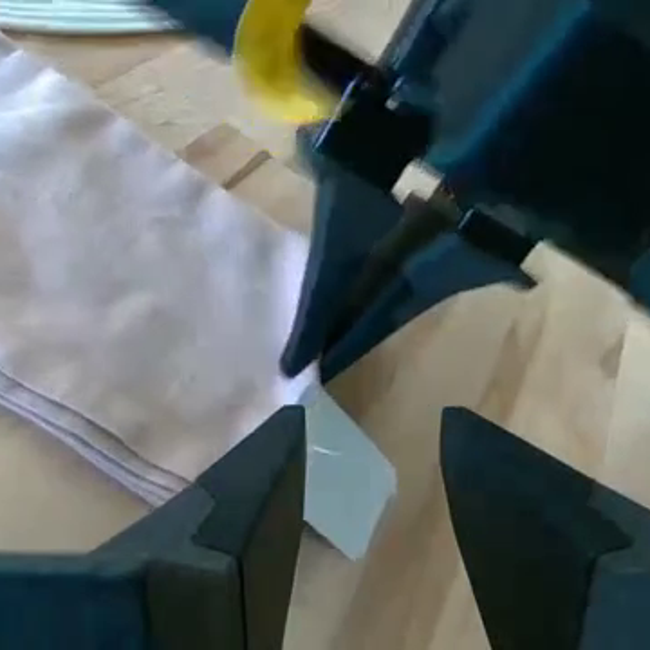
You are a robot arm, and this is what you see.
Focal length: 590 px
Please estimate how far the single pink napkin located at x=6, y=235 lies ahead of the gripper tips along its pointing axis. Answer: ~10.0 cm.
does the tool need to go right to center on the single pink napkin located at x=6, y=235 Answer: No.
